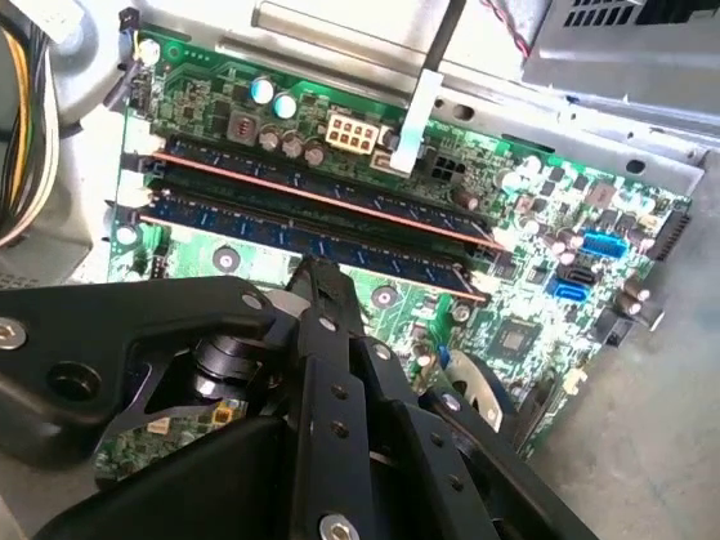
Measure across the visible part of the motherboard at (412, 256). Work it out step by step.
True size ≈ 24.2 cm
Endpoints: (122, 173), (654, 326)
Size in the image = √((654 − 122)² + (326 − 173)²) = 554 px
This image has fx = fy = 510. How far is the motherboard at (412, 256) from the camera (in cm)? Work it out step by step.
Depth = focal length × true size / size in the image = 510 × 24.2 / 554 = 22.3 cm
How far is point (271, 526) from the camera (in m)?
0.067
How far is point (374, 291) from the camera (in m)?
0.236
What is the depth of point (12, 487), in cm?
6.1
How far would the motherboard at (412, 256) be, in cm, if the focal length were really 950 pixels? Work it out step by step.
Depth = focal length × true size / size in the image = 950 × 24.2 / 554 = 41.5 cm
